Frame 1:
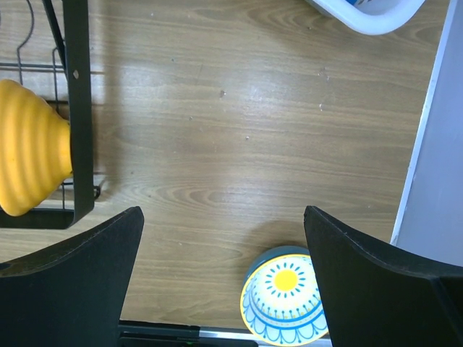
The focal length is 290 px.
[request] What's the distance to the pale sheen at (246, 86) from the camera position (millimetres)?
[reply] 331 millimetres
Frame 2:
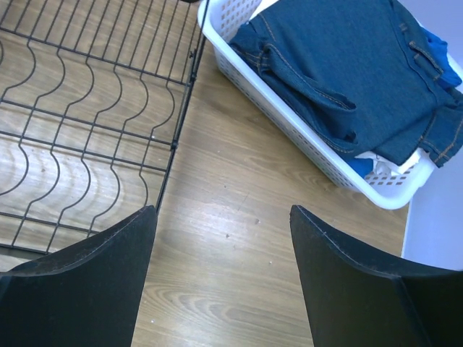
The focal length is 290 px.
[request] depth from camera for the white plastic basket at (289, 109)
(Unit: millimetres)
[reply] 329 millimetres
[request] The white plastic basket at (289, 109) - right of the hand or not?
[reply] yes
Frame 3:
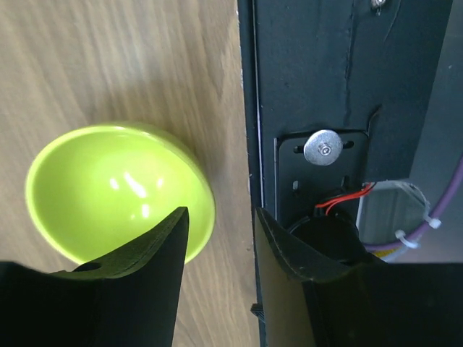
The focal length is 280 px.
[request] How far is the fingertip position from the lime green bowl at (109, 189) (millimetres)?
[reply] 106 millimetres
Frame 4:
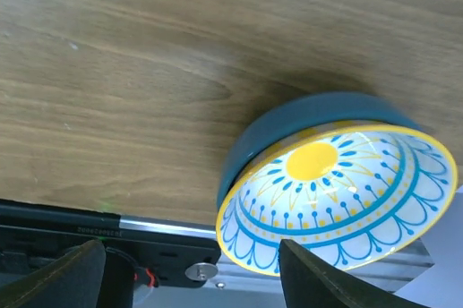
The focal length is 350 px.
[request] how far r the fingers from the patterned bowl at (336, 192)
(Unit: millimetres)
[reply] 126 millimetres
